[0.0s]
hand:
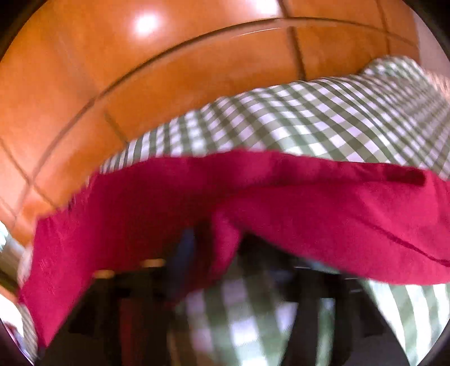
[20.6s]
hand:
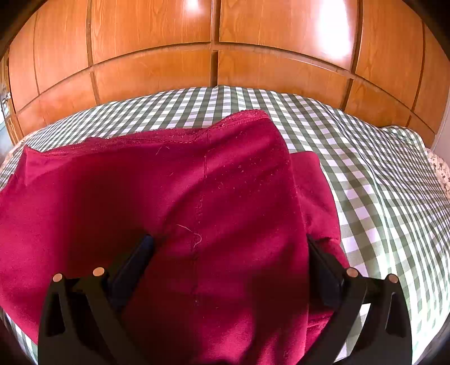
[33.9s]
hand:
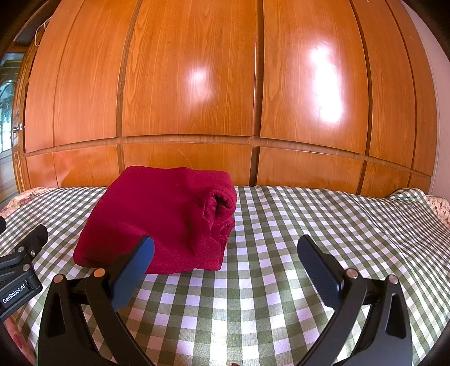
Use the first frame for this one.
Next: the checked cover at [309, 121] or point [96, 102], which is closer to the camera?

the checked cover at [309, 121]

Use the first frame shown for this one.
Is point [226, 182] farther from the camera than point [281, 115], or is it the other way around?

point [281, 115]

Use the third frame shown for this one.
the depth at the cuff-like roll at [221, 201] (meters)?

0.213 m

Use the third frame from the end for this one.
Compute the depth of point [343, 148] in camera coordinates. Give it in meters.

0.143 m

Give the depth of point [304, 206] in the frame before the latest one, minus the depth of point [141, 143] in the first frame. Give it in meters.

-0.176 m

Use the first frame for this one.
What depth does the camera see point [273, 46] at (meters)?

0.231 m

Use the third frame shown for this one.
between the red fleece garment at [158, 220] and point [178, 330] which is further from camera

the red fleece garment at [158, 220]

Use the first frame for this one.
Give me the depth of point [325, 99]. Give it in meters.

0.189 m

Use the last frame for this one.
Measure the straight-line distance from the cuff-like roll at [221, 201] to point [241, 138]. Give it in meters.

0.251 m

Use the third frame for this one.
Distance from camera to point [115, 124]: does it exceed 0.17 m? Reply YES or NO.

YES

